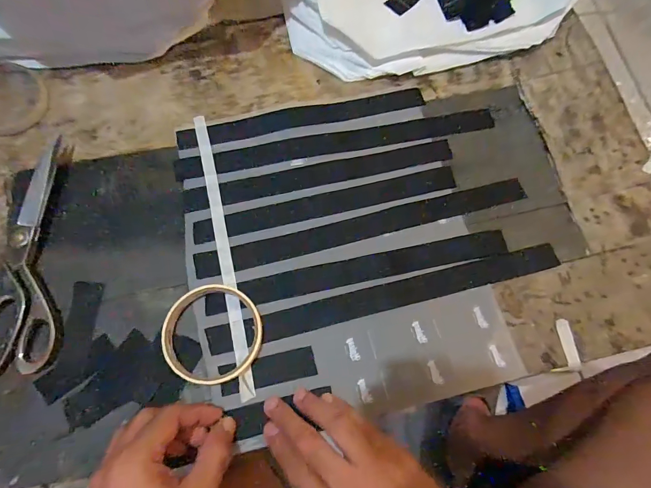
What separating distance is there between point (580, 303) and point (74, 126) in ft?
1.82

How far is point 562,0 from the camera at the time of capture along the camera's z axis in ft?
1.41

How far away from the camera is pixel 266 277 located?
35.3 cm

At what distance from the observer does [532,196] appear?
15.55 inches

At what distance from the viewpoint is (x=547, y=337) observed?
34.5 centimetres

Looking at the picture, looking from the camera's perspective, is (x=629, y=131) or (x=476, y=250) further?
(x=629, y=131)

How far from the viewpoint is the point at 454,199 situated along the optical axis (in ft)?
1.28

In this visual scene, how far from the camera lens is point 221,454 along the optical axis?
27.6 centimetres

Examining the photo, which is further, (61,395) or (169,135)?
(169,135)

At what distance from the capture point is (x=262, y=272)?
0.35 meters

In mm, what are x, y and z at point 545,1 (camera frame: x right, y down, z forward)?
(253, -279, 435)

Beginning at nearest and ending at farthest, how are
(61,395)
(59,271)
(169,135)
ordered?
1. (61,395)
2. (59,271)
3. (169,135)

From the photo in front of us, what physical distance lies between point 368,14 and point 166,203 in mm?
315

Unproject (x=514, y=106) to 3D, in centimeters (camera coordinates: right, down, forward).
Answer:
(21.7, -15.8, 43.2)

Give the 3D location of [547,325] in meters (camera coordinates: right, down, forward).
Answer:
(0.208, 0.077, 0.350)

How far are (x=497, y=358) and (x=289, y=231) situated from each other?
0.754 ft

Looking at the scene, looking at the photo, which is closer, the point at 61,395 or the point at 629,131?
the point at 61,395

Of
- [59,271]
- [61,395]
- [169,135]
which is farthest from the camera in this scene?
[169,135]

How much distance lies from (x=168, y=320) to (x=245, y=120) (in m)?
0.23

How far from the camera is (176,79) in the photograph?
1.402ft

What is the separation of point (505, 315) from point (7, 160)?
20.81 inches

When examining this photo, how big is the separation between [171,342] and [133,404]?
0.06 meters

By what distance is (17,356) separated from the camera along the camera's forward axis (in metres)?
0.31
